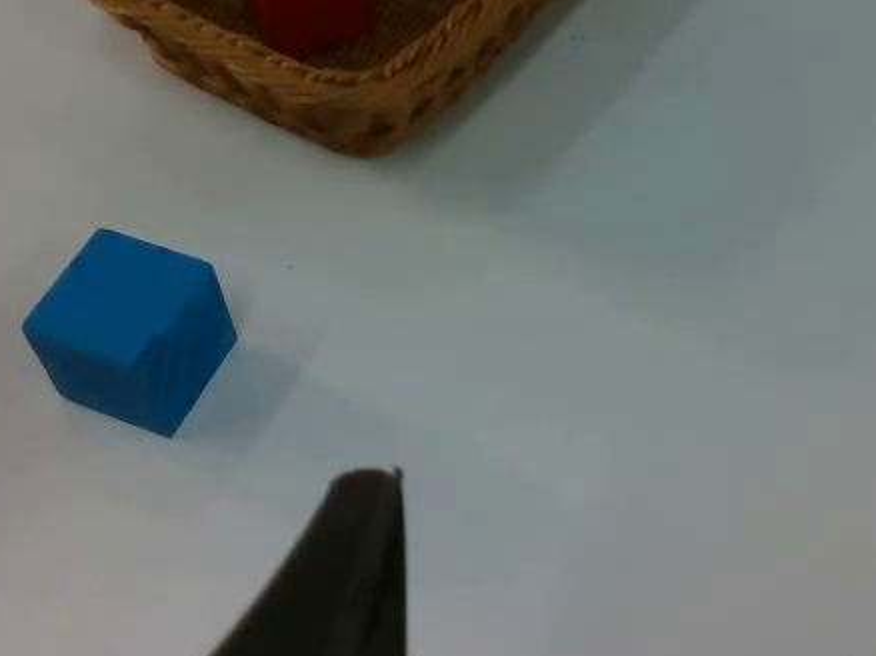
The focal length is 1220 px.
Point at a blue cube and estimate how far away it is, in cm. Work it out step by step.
Position in the image: (129, 331)
Edges: (58, 278), (209, 379)
Size in pixels = sqrt((209 - 58)^2 + (379 - 278)^2) = 182 px
Actual size: about 6.6 cm
Distance = focal length * actual size / size in pixels = 1220 * 6.6 / 182 = 44.2 cm
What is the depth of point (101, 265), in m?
0.443
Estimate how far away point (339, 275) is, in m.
0.494
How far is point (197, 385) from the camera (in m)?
0.456
